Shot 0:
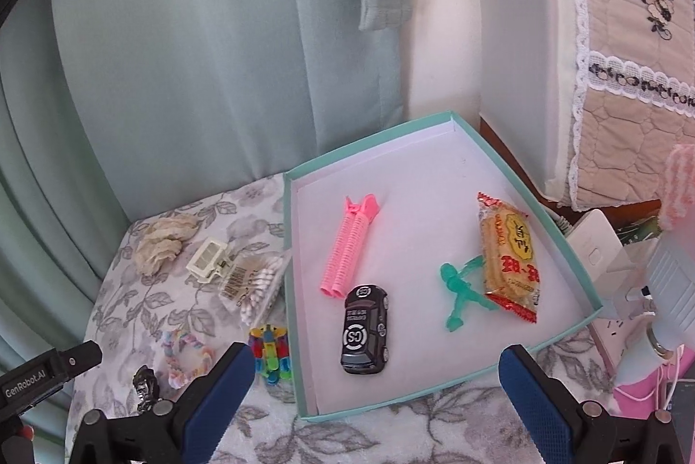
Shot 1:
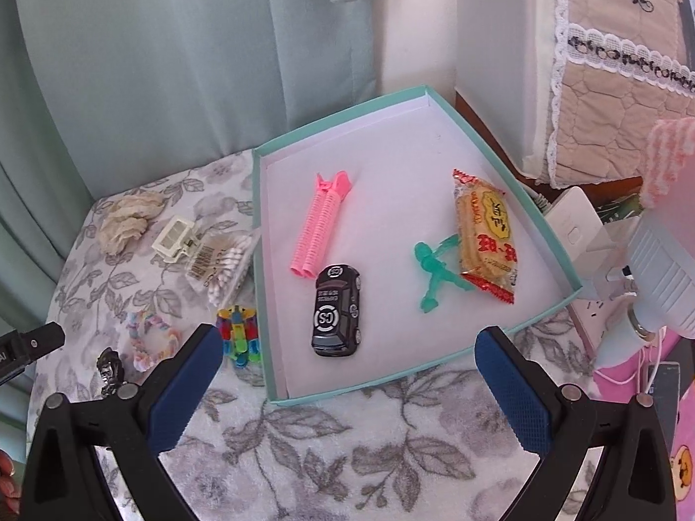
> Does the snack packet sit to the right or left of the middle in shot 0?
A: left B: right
B
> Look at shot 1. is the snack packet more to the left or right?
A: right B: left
A
